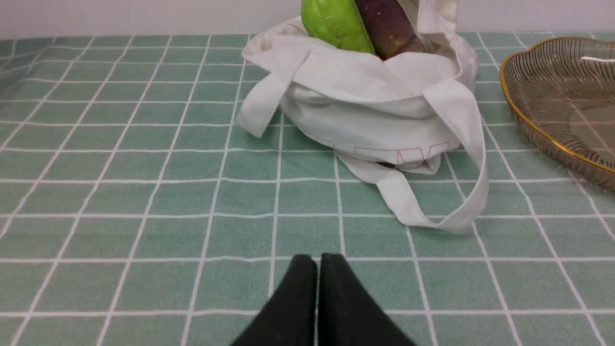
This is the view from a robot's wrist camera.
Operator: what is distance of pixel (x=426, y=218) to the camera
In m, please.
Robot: 0.300 m
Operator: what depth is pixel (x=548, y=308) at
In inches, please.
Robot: 10.2 in
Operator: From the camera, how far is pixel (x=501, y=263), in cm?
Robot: 28.3 cm
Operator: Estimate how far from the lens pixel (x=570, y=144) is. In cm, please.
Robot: 37.9 cm
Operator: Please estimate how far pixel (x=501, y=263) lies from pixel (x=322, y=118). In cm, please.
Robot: 15.4 cm
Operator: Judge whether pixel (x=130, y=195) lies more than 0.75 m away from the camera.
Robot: No
